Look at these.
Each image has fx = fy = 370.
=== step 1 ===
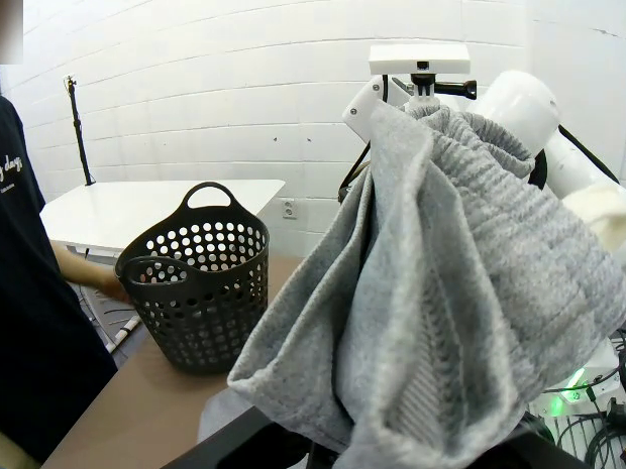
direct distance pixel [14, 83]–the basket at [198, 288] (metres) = 2.86
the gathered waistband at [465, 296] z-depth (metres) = 0.07
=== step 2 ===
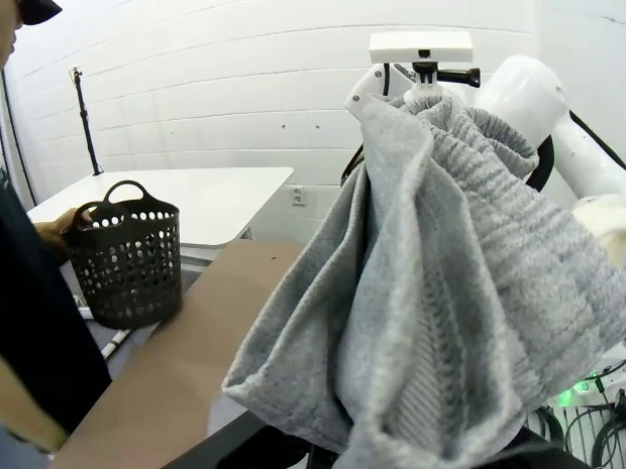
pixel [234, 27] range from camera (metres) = 1.50
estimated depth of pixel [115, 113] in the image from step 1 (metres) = 1.83
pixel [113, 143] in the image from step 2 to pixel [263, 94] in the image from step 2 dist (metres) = 1.06
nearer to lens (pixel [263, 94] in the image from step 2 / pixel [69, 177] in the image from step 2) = pixel [263, 94] in the image from step 2
